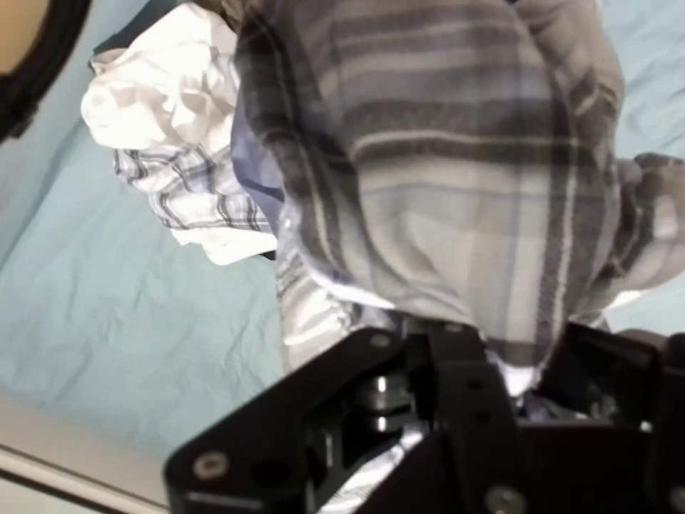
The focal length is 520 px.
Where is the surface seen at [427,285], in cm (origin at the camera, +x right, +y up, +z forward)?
(2.1, -0.7, 12.5)

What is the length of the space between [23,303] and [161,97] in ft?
1.969

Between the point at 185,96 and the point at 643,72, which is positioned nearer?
the point at 185,96

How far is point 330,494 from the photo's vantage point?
0.102 meters

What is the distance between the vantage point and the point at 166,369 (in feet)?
3.424

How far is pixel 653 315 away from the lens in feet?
2.853

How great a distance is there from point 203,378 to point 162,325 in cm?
13.1

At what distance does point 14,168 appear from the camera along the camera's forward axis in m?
0.784

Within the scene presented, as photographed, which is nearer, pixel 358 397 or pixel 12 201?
pixel 358 397

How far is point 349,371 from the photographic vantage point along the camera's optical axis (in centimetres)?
10.9

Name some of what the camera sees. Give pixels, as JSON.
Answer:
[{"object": "checked garment", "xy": [455, 178]}]

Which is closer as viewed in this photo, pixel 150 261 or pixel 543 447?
pixel 543 447

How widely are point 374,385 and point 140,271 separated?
89.5 centimetres

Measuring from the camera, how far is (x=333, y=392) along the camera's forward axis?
103 mm

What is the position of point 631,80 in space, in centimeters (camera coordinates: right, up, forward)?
(37.3, 22.9, 65.4)

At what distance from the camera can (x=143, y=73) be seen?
0.588 m

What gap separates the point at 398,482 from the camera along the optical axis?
83 millimetres
